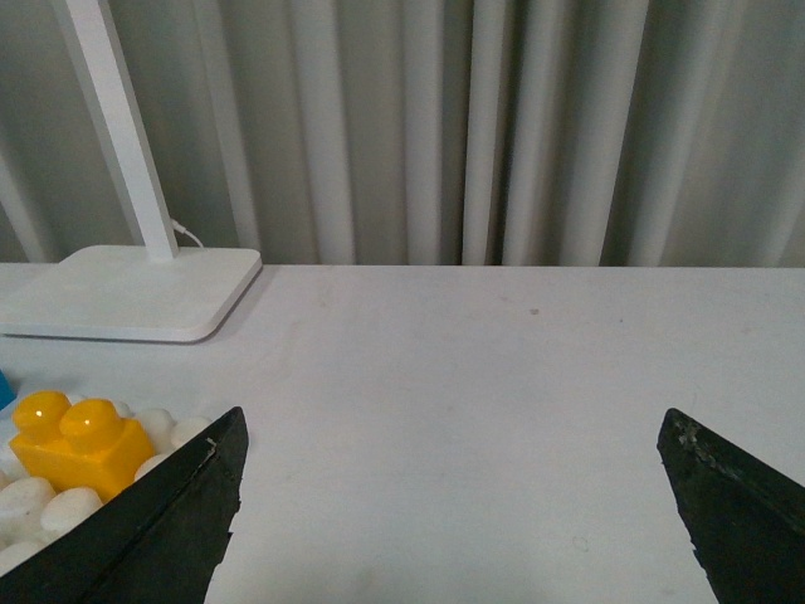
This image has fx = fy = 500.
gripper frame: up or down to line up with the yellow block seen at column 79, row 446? down
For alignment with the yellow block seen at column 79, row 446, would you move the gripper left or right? left
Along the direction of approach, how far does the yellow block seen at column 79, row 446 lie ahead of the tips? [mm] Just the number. 108
